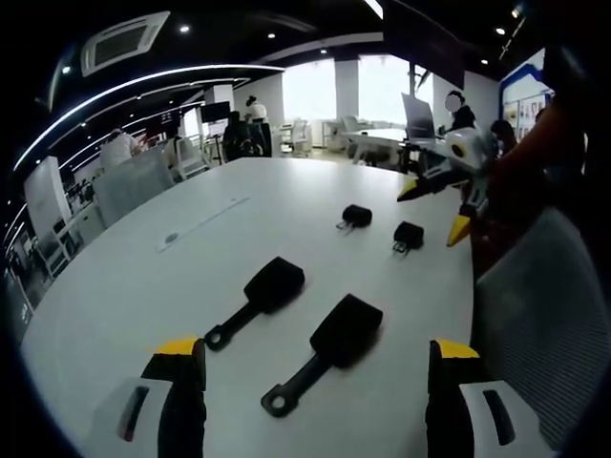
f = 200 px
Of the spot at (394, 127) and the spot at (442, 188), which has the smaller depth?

It looks like the spot at (442, 188) is nearer.

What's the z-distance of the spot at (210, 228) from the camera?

Maybe 43.5 cm.

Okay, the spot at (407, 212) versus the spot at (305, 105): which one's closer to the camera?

The spot at (407, 212) is closer to the camera.

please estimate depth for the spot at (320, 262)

Looks like 32.0 cm.

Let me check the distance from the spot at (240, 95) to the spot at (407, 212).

It comes to 739.9 cm.

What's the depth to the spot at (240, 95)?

Around 516.7 cm.

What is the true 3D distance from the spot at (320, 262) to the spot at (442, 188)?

Just about 24.8 cm.

